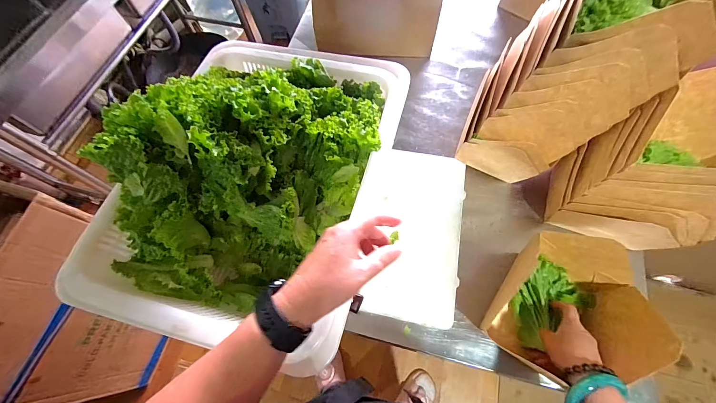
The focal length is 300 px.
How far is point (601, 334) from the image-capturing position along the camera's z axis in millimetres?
449

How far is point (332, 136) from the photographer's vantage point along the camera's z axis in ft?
1.37

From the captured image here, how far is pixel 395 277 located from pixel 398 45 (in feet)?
1.76

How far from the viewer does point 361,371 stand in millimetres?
1122

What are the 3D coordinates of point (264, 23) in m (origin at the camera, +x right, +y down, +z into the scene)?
(-0.533, -1.021, 1.737)

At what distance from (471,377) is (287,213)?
113.0 centimetres

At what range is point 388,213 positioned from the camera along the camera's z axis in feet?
1.85

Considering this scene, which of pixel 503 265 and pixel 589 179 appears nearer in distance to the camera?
pixel 589 179

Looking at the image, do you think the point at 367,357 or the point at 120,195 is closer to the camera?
the point at 120,195

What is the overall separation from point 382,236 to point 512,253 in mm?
329

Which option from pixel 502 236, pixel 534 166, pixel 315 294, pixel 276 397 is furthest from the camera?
pixel 276 397

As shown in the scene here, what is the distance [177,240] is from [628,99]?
0.60 metres

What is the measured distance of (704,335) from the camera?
115.3 cm

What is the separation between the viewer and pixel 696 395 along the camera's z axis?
1114 millimetres

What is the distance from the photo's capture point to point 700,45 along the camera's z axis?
11.73 inches

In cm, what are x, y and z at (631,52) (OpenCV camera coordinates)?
(28.7, -15.7, 31.8)

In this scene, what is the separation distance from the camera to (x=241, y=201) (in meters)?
0.40

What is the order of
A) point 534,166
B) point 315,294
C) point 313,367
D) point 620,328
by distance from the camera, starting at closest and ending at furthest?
point 315,294, point 313,367, point 620,328, point 534,166

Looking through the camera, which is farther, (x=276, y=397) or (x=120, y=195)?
(x=276, y=397)

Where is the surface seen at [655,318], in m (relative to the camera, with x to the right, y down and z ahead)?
(0.376, 0.148, 0.383)

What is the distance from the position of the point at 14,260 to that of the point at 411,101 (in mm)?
913

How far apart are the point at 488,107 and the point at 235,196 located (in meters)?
0.40

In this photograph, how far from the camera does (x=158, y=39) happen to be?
5.590ft
